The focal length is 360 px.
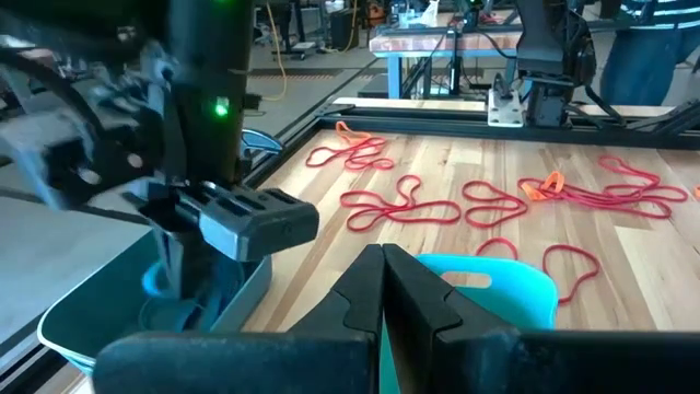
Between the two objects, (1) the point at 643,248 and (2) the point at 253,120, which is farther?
(2) the point at 253,120

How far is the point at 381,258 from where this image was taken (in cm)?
9.2

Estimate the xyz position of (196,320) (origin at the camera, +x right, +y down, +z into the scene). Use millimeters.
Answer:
(-123, 95, 278)

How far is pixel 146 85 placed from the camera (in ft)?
0.59

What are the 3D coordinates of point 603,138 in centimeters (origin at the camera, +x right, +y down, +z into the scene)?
(35.0, -8.6, 49.0)

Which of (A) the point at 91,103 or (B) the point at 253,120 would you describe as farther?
(B) the point at 253,120

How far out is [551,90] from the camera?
49.0 cm

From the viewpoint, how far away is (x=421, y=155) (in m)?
0.51

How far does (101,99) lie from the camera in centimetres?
17.4

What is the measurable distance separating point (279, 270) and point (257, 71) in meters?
5.15

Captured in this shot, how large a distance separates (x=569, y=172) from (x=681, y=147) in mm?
170

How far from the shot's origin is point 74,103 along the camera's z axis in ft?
0.49

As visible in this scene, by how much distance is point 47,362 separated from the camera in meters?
0.26

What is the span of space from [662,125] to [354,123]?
434 mm

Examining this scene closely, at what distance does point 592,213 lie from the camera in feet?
1.20

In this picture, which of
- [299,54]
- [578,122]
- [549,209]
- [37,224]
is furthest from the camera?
[299,54]

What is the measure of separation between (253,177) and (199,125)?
0.28 meters
